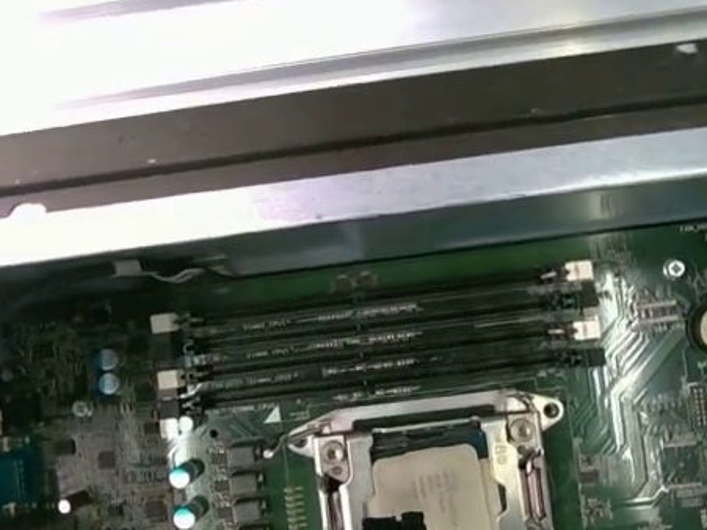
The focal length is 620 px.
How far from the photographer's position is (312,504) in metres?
0.23

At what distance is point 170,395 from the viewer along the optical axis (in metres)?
0.22

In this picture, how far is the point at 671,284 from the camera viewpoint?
0.23 metres

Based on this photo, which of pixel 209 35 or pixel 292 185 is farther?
pixel 209 35

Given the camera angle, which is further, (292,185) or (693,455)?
(693,455)

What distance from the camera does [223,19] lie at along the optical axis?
27.1 cm

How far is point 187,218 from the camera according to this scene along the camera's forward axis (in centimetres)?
8.8

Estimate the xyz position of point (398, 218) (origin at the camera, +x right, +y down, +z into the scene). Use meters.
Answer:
(0.007, -0.007, 0.091)

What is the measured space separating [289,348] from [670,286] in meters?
0.14

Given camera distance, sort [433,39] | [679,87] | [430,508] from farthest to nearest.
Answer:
[433,39]
[430,508]
[679,87]

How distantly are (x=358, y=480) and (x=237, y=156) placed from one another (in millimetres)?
163

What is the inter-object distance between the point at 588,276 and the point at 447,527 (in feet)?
0.33

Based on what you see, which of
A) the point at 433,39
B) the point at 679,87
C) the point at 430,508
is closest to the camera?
the point at 679,87

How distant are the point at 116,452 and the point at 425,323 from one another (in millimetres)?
127

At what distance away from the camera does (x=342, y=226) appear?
0.09m

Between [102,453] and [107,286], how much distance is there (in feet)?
0.22

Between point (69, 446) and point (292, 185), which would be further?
point (69, 446)

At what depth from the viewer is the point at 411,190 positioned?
8.6 centimetres

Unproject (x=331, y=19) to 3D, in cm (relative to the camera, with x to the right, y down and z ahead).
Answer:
(-0.9, -10.3, 26.9)

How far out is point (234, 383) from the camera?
0.758 ft

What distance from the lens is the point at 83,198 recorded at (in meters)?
0.09

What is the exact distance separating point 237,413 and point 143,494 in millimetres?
48

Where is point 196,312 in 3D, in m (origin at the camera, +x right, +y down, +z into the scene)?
(-0.059, 0.018, 0.234)
